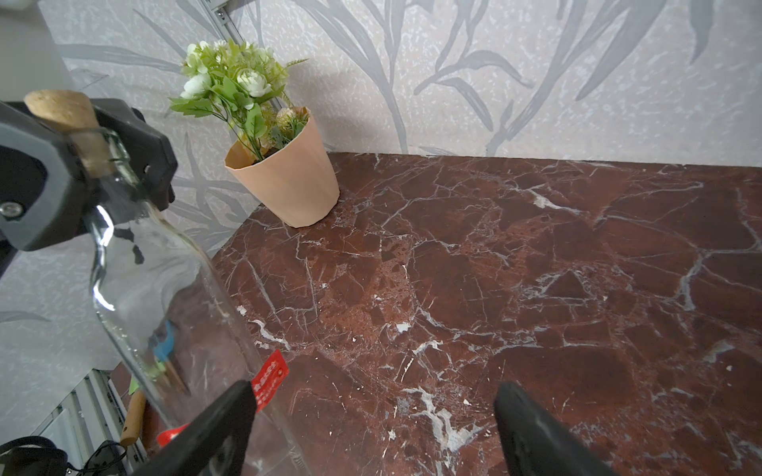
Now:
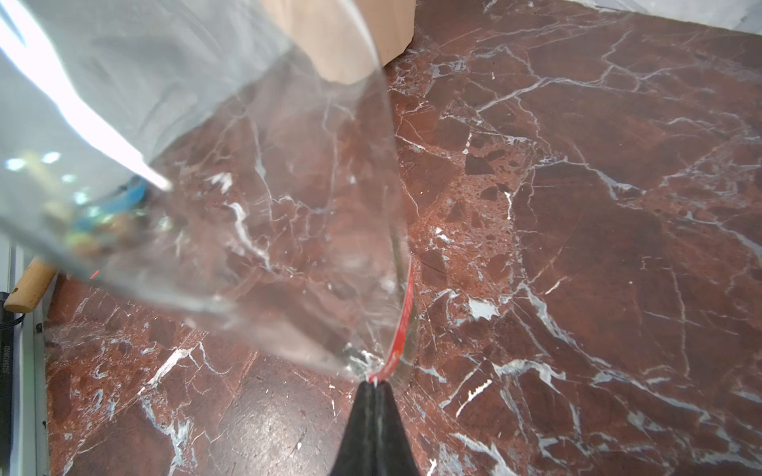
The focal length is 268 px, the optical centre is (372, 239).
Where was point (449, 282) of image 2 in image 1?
[385, 320]
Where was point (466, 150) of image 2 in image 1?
[380, 249]
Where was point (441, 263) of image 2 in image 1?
[380, 312]
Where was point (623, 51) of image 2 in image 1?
[441, 177]
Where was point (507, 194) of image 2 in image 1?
[404, 266]
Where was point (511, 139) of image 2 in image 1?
[400, 237]
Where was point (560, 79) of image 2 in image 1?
[417, 199]
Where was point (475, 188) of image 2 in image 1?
[388, 268]
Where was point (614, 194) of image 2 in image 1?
[448, 250]
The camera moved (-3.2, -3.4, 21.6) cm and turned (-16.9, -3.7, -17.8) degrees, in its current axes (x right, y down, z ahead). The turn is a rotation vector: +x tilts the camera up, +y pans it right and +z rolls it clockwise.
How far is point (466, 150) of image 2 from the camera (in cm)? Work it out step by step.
Same point in image 1: (380, 249)
Lens distortion: small
With the camera's turn undone = (380, 249) rotated by (16.9, 3.7, 17.8) degrees = (407, 174)
Disparity in x = 407 - 466 = -59 px
Pixels from centre = 407 - 372 = 35 px
Depth = (focal length * move right - pixels from centre * move ahead) / disparity = (268 * (-3.2) - 35 * 21.6) / (-59) = (-857.6 - 756) / (-59) = -1613.6 / (-59) = 27.3 cm
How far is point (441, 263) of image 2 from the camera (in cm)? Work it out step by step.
Same point in image 1: (380, 312)
Lens distortion: small
With the camera's turn undone = (380, 312) rotated by (16.9, 3.7, 17.8) degrees = (387, 234)
Disparity in x = 387 - 441 = -54 px
Pixels from centre = 387 - 372 = 15 px
Depth = (focal length * move right - pixels from centre * move ahead) / disparity = (268 * (-3.2) - 15 * 21.6) / (-54) = (-857.6 - 324) / (-54) = -1181.6 / (-54) = 21.9 cm
